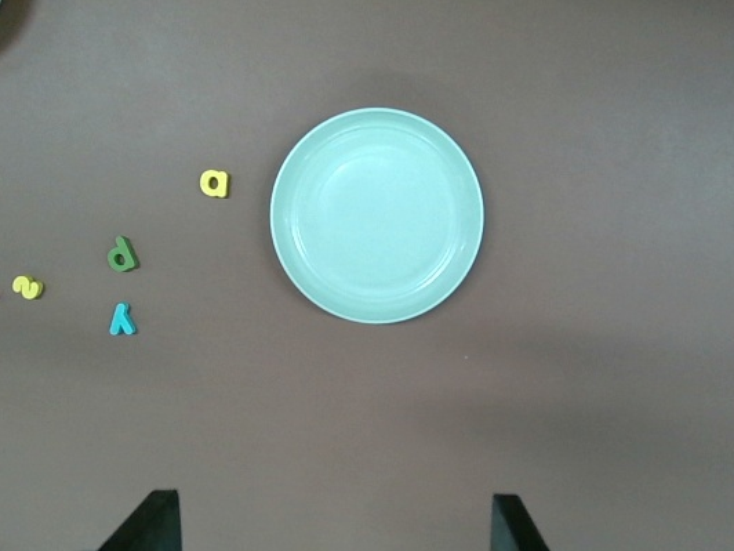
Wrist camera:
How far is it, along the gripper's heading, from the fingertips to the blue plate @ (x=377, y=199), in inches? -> 14.3 inches
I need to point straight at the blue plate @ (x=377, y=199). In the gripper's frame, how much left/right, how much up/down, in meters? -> right: 0.015 meters, up: 0.125 meters
